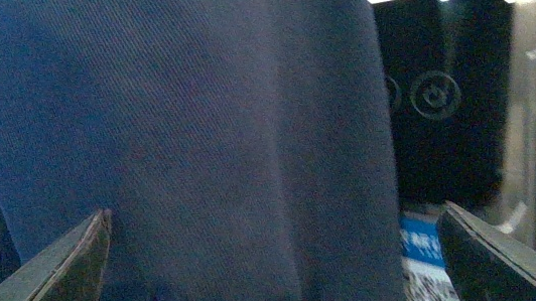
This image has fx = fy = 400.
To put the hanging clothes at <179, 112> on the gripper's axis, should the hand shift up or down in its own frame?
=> up
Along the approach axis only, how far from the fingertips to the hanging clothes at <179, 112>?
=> ~15 mm
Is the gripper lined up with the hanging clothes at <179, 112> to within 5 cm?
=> yes
